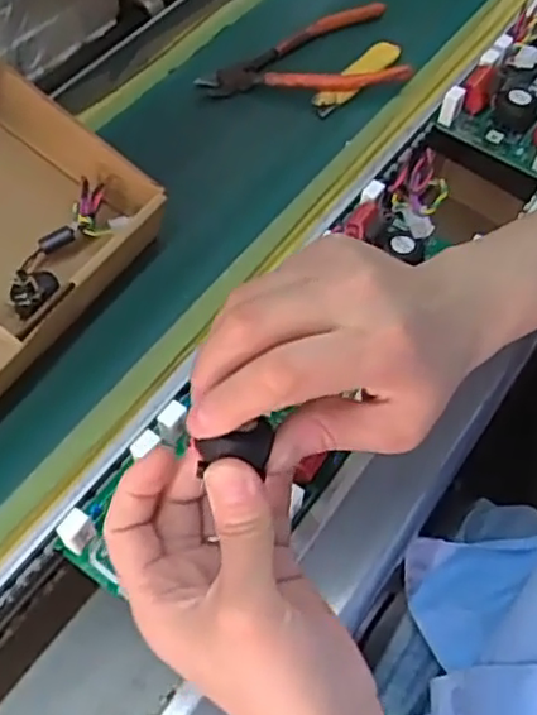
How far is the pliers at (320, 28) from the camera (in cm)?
57.3
